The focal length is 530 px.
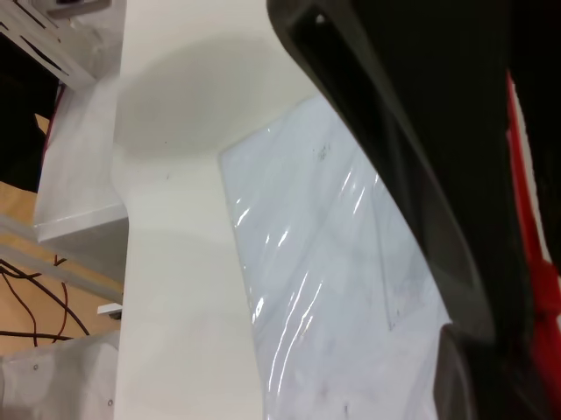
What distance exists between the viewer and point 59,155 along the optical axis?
0.992 meters

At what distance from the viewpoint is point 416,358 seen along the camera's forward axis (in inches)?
11.26

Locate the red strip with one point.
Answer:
(527, 210)

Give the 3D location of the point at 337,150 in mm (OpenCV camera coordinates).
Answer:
(43, -44, 367)

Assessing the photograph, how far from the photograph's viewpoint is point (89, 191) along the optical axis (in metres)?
0.917

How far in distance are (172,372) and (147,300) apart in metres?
0.060

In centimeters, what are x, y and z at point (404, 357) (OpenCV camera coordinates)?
(7.0, 7.8, 29.0)

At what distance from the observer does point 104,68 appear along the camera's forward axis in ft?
3.376

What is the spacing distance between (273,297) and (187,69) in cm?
24.2

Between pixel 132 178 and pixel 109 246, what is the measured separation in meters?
0.538

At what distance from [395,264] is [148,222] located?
20.7 centimetres

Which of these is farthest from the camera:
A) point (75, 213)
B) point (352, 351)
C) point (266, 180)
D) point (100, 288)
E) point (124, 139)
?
point (100, 288)

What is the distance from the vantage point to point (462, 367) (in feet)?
0.326

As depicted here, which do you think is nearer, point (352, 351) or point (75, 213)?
point (352, 351)

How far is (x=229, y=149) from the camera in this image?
418 mm

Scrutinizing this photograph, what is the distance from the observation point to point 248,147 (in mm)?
409

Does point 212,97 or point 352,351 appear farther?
point 212,97

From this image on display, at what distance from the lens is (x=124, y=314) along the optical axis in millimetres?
397

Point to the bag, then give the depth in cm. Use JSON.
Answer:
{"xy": [332, 289], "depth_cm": 32.7}
